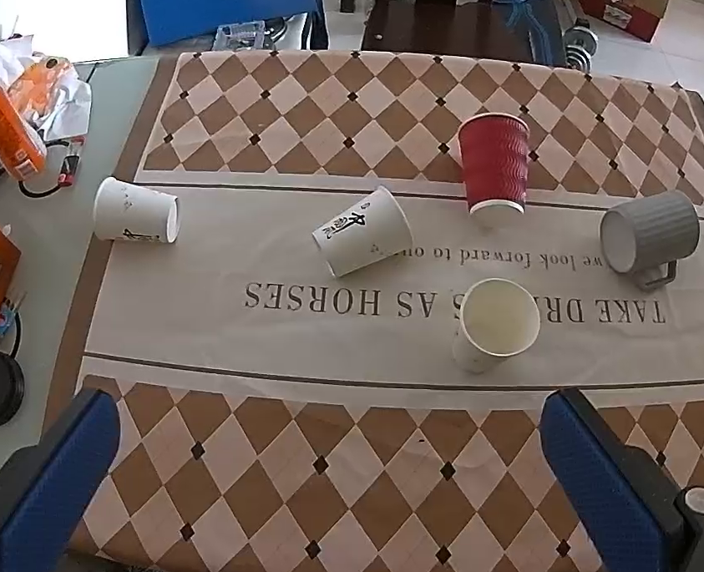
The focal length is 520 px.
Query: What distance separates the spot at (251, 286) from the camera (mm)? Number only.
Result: 551
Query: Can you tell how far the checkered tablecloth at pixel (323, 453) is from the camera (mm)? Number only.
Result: 477
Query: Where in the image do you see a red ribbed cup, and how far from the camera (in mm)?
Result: (494, 164), 539 mm
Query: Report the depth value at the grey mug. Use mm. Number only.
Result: 495
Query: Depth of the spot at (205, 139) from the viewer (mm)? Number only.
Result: 638
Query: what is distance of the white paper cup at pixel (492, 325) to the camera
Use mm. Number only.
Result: 474
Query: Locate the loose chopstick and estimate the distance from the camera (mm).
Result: No loose chopstick in view.
